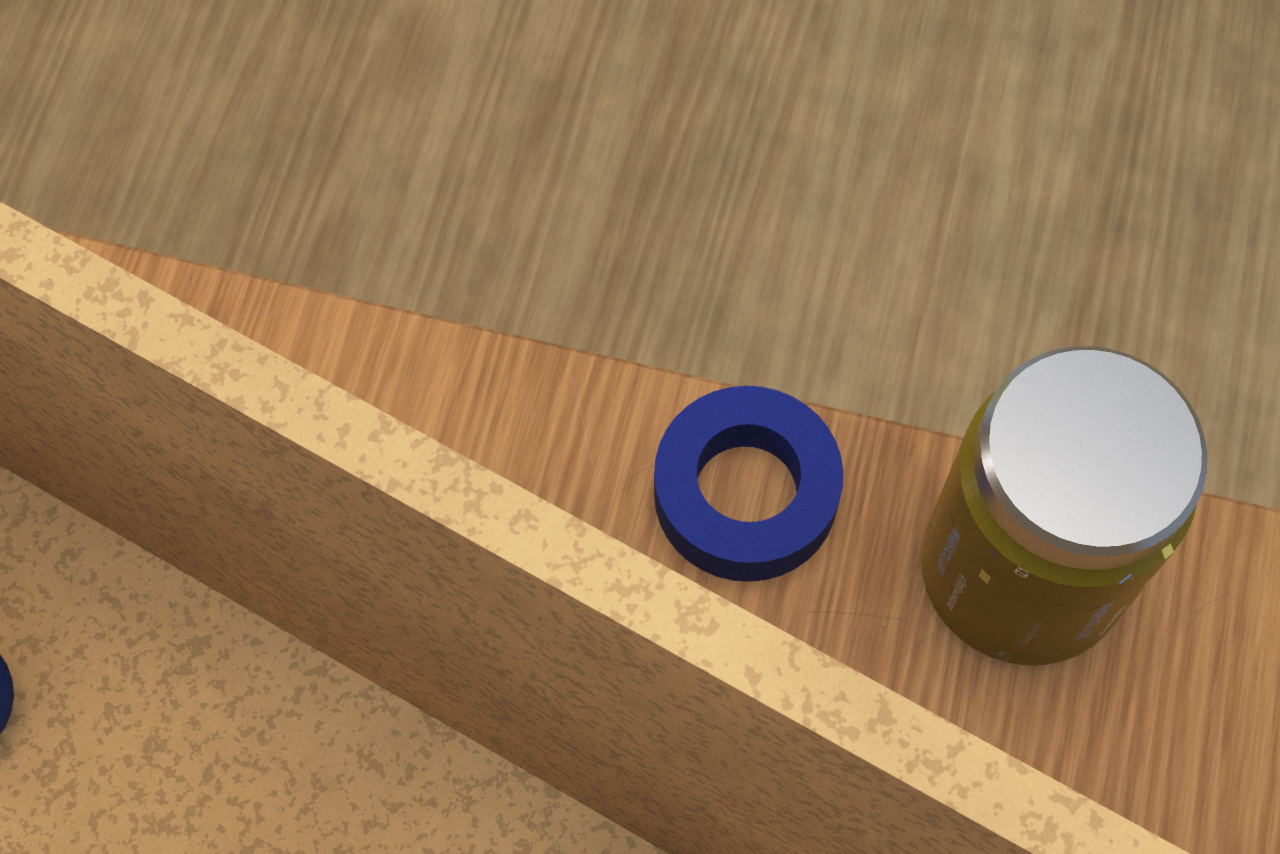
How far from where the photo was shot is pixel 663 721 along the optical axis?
407 mm

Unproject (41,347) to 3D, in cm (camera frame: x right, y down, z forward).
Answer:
(-13.2, -1.8, 41.9)

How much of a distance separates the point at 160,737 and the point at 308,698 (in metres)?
0.045

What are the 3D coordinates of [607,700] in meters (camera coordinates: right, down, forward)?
(-0.007, 0.060, 0.419)

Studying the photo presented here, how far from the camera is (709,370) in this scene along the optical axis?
1.393 metres

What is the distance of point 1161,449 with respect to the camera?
492 mm

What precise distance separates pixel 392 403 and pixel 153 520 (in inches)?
3.99

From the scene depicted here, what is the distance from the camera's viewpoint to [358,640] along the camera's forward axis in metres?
0.524

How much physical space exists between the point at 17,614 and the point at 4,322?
19.1 centimetres

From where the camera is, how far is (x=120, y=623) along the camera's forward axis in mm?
581

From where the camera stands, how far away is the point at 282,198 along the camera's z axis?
1.448m

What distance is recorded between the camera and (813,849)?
0.438 meters

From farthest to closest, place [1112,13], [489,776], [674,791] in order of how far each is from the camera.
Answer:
1. [1112,13]
2. [489,776]
3. [674,791]

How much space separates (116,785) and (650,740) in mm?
208

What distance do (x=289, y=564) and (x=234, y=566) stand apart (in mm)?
52

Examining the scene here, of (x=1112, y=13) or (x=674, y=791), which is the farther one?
(x=1112, y=13)

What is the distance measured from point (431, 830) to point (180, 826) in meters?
0.074

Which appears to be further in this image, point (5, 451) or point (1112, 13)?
point (1112, 13)

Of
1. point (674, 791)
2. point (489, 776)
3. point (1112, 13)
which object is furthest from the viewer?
point (1112, 13)

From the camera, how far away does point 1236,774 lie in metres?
0.565

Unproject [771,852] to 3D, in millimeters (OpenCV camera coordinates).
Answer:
(32, 105, 468)

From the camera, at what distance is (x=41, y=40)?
1.503 m

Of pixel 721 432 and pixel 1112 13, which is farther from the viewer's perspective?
pixel 1112 13
